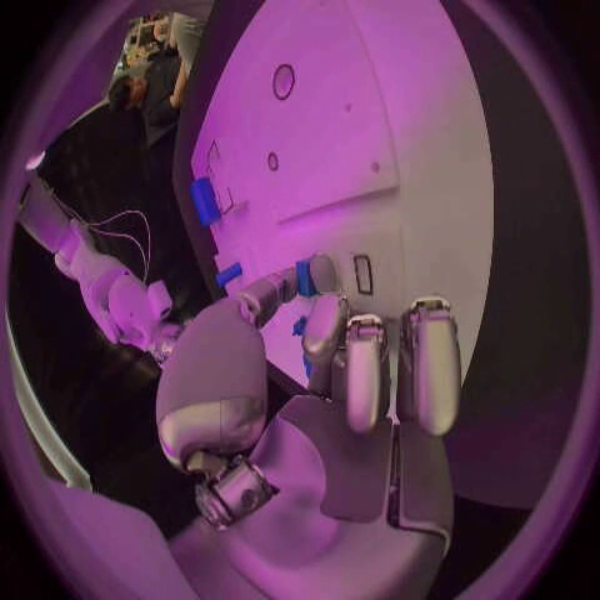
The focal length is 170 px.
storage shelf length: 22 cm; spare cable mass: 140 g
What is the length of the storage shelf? 22 cm
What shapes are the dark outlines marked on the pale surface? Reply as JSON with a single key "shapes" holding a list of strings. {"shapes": ["oval", "rectangle"]}
What's nearer the camera in this picture, the board located at (339,139) or the spot at pixel (280,133)? Reply in plain English. I'd say the board located at (339,139).
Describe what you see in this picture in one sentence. A jointed robotic hand reaches over a pale surface with dark outlines and small blue pieces, under purple-tinted light, with another robotic arm off to the left.
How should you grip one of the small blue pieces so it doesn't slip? Pinch it gently but firmly.
